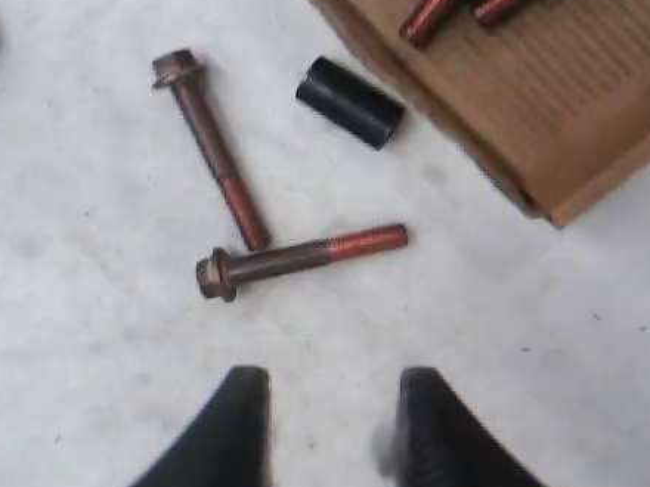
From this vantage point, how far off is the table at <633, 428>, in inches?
10.0 in.
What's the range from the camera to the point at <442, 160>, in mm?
247 mm.
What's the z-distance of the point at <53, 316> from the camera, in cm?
27.9 cm.
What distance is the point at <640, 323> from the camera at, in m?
0.247 m.
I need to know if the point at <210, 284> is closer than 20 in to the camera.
Yes.
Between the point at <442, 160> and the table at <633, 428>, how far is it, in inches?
4.5 in.
